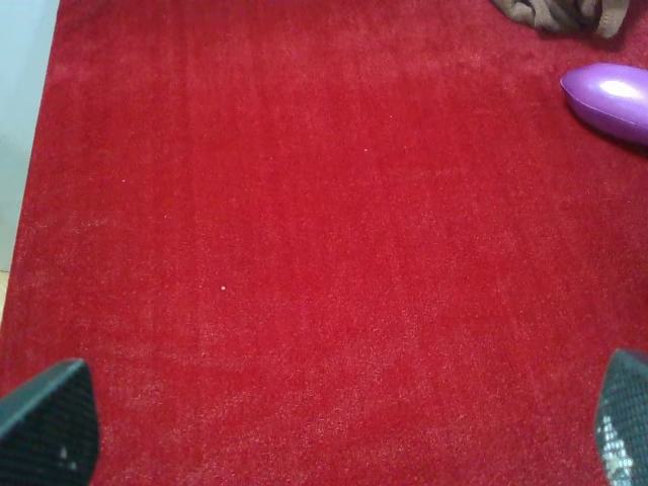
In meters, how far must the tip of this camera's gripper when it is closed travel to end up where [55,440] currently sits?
0.054

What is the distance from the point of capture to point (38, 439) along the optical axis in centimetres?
9.0

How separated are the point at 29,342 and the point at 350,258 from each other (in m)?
0.189

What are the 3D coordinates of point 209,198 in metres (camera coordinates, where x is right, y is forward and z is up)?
(-0.081, 0.409, 0.031)

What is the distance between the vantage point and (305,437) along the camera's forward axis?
31.6cm

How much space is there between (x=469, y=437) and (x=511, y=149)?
214mm

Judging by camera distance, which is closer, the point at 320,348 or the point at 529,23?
the point at 320,348

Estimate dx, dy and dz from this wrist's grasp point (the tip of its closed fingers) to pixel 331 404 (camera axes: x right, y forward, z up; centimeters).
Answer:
(-0.3, 20.3, -5.5)

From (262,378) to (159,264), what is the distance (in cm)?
10.1

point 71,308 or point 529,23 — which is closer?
point 71,308

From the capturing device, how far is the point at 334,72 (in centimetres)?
48.6

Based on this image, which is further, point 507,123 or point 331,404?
point 507,123

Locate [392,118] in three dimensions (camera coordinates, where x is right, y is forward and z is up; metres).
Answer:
(0.046, 0.456, 0.093)

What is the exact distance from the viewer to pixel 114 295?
364 millimetres

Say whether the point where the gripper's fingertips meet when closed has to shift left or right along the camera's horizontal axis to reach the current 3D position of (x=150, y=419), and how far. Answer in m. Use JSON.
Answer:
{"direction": "left", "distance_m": 0.036}

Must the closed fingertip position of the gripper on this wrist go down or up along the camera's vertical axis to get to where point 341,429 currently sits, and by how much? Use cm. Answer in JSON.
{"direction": "down", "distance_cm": 6.5}

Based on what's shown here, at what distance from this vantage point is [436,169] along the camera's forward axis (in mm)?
426

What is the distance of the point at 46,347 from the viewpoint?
34.3 cm

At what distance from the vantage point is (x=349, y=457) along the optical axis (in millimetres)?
310

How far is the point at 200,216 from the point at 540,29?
0.318 metres

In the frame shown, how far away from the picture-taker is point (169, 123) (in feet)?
1.479

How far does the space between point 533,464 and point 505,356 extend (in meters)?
0.059

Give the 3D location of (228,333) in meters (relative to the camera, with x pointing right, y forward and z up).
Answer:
(-0.058, 0.351, -0.051)

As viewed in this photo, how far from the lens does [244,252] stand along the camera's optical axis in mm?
384

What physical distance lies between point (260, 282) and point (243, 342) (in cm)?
4.1
